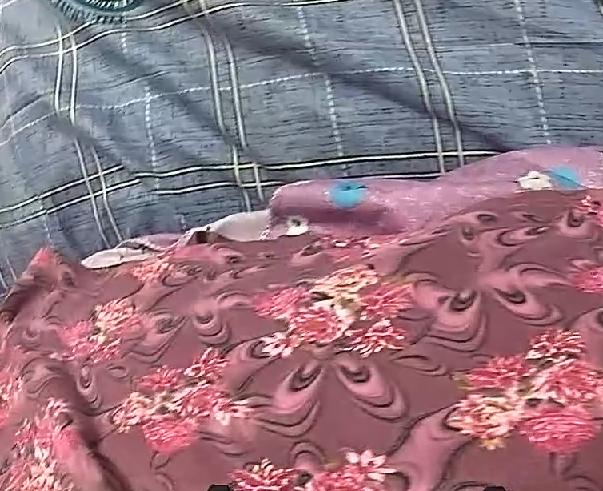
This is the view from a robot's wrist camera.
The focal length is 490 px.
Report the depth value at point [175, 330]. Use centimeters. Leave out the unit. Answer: 25.1
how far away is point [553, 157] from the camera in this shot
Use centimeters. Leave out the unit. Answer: 29.9
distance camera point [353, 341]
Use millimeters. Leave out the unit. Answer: 207
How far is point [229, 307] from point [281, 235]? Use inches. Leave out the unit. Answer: 4.1
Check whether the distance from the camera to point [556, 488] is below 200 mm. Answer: Yes
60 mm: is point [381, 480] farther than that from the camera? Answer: Yes
